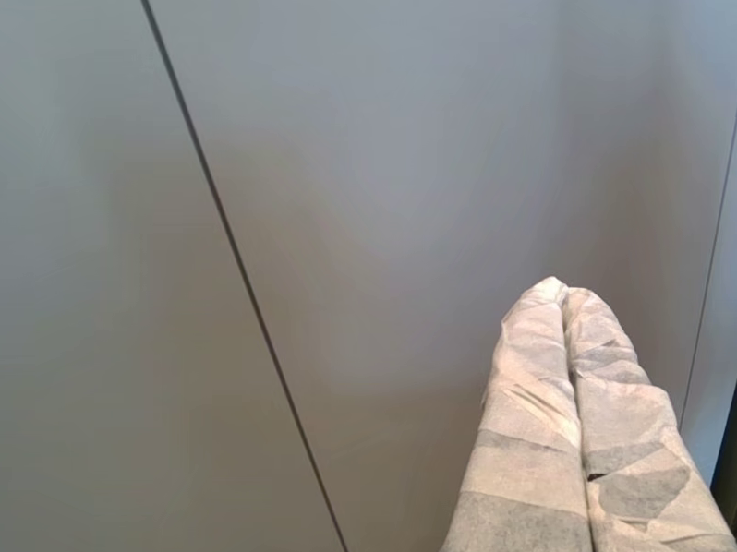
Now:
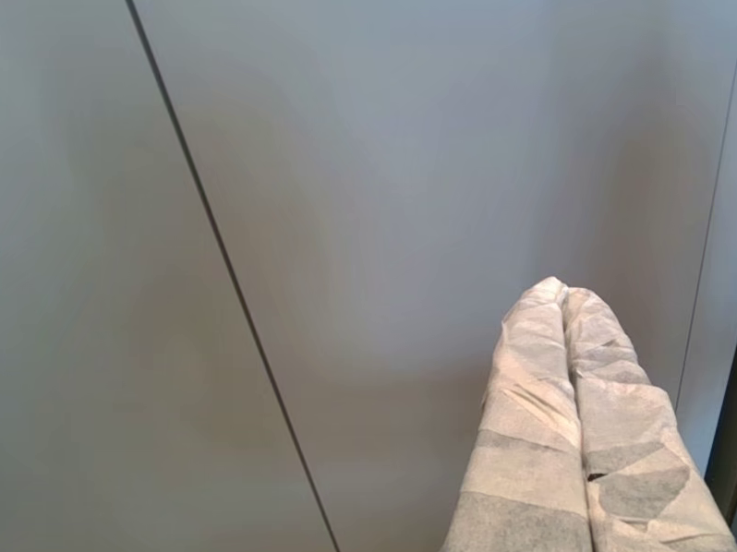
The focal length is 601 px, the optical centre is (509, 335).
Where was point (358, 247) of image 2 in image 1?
[335, 71]
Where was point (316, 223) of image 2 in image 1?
[283, 31]
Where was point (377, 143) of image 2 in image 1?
out of view
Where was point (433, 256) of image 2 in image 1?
[425, 89]
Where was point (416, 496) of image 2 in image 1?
[409, 416]
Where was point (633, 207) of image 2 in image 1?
[660, 40]
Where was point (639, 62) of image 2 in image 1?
out of view
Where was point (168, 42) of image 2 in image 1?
out of view
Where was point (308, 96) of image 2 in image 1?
out of view
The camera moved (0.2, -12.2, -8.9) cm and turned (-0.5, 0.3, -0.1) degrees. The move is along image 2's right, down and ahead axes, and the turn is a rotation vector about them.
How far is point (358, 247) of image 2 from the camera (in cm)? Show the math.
In image 1: (335, 71)
Lens distortion: small
With the camera's turn undone = (335, 71) rotated by (0.5, -0.3, 0.1) degrees = (331, 64)
Disparity in y = 64 - 247 = -183 px
Pixels from centre = 64 - 335 = -271 px
Depth = (focal length · move down - pixels from centre · move ahead) / disparity = (601 · (-12.2) - (-271) · (-8.9)) / (-183) = (-7332.2 - 2411.9) / (-183) = -9744.1 / (-183) = 53.2 cm
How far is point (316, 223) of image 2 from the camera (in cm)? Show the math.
In image 1: (283, 31)
Lens distortion: small
With the camera's turn undone = (283, 31) rotated by (0.5, -0.3, 0.1) degrees = (279, 23)
Disparity in y = 23 - 223 = -200 px
Pixels from centre = 23 - 335 = -312 px
Depth = (focal length · move down - pixels from centre · move ahead) / disparity = (601 · (-12.2) - (-312) · (-8.9)) / (-200) = (-7332.2 - 2776.8) / (-200) = -10109 / (-200) = 50.5 cm
